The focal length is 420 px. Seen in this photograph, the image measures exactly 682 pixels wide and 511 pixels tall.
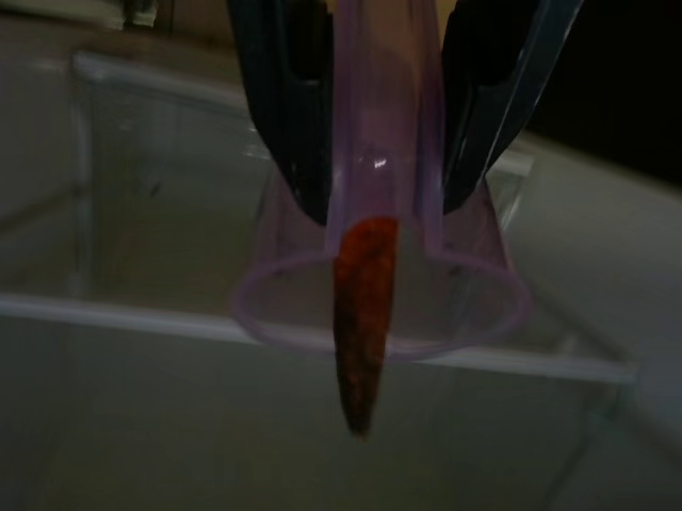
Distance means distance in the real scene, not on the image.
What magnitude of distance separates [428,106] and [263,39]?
36 millimetres

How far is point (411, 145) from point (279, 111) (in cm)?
2.8

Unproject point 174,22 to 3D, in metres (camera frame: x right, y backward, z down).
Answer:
(-0.251, -0.636, -0.365)

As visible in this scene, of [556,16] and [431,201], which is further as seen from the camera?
[431,201]

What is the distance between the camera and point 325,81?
0.226 ft

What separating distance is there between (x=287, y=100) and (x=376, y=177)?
2.5 cm

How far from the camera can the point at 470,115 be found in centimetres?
7.3

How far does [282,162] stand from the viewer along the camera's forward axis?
0.266ft

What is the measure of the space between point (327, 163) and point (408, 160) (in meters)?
0.017

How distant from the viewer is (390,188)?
87 mm

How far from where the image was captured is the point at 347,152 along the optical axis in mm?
84

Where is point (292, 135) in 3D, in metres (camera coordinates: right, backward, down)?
(-0.008, -0.075, -0.023)

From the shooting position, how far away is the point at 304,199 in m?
0.089

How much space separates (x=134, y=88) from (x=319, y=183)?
1.297 feet

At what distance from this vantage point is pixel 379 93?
0.083m

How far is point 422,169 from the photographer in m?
0.086

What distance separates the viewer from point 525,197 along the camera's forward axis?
458 mm

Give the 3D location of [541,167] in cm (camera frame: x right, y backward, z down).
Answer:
(21.2, -44.5, -10.2)

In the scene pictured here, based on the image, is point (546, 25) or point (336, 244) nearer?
point (546, 25)

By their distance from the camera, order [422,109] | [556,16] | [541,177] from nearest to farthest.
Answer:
[556,16] < [422,109] < [541,177]

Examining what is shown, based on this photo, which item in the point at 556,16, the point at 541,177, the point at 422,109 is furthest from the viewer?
the point at 541,177

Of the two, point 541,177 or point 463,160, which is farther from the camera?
point 541,177

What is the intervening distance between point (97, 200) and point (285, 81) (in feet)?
1.565
